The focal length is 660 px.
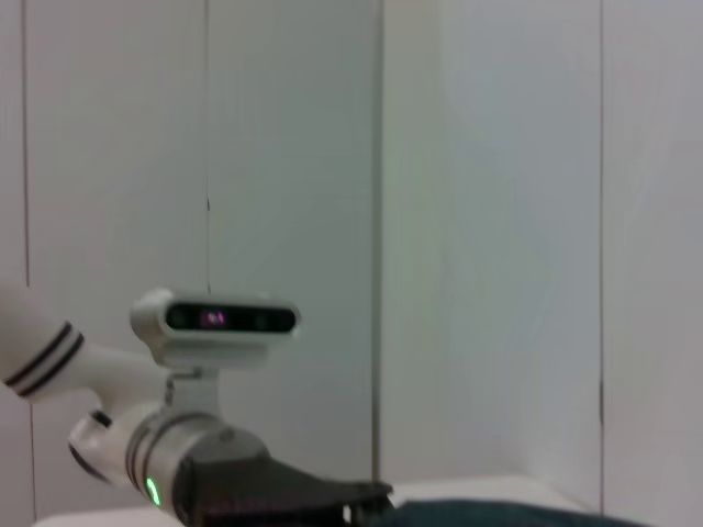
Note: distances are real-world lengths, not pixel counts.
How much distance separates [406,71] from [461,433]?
63.1cm

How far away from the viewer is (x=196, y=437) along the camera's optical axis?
1.171 ft

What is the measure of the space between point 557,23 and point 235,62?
0.792 meters

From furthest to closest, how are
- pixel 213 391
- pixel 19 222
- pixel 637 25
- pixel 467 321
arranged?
pixel 19 222 → pixel 467 321 → pixel 637 25 → pixel 213 391

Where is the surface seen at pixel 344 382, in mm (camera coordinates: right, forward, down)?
(-31, 1396, 245)

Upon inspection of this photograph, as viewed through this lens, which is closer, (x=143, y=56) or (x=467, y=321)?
(x=467, y=321)

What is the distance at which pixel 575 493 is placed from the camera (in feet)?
2.496

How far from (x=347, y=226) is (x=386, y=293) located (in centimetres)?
17.1

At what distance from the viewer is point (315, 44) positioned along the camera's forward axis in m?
1.387

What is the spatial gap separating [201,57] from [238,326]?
3.597ft

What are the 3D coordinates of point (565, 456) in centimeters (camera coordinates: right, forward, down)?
(23.3, 75.9, 21.5)

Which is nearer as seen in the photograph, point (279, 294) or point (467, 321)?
point (467, 321)

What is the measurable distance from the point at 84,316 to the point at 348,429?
0.578m

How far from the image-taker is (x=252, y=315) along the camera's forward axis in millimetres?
389

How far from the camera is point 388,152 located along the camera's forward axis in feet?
4.241

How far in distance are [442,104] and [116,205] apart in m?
0.679

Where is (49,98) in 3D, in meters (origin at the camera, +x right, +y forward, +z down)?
(-0.598, 1.301, -0.325)

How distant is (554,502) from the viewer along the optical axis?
30.66 inches

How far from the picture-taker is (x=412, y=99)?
3.818 ft

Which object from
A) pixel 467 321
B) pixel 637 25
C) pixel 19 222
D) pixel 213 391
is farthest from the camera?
pixel 19 222

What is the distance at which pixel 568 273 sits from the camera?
73.1cm

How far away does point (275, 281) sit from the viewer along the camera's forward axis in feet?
4.488

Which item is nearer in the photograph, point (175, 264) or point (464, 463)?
point (464, 463)
